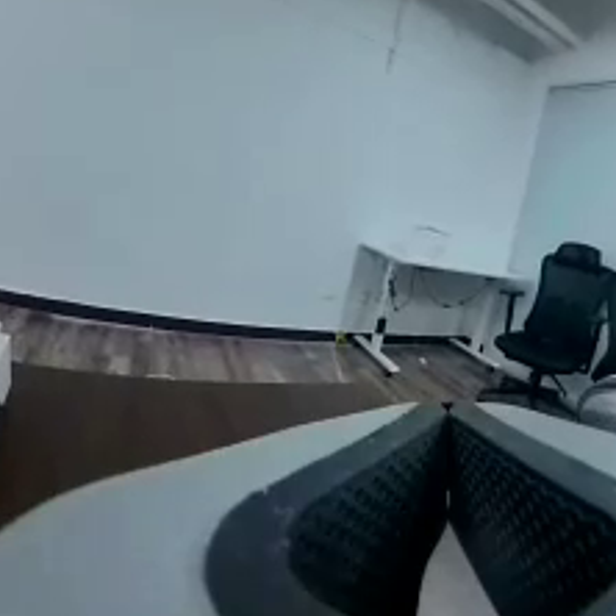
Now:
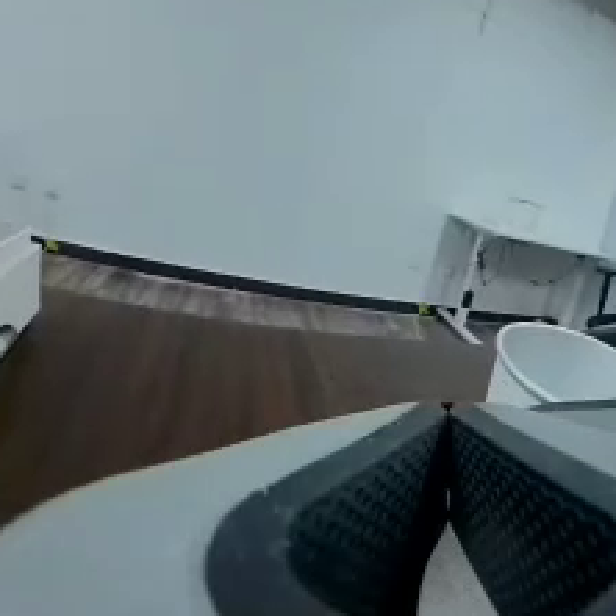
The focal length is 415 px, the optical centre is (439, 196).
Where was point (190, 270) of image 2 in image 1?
[106, 310]
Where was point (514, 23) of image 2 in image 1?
[420, 59]
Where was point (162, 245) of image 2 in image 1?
[78, 288]
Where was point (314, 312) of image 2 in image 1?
[232, 345]
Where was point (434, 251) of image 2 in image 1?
[348, 280]
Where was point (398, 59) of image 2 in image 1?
[307, 96]
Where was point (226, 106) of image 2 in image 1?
[137, 146]
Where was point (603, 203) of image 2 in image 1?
[508, 228]
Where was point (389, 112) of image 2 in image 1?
[299, 148]
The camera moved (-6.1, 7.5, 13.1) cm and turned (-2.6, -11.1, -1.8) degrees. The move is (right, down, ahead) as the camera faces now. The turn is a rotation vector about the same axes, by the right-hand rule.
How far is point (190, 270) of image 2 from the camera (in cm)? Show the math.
Same point in image 1: (106, 310)
Lens distortion: too large to triangulate
Depth ≈ 216.9 cm
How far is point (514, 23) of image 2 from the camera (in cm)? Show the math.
Same point in image 1: (420, 59)
Lens distortion: too large to triangulate
Depth ≈ 275.3 cm
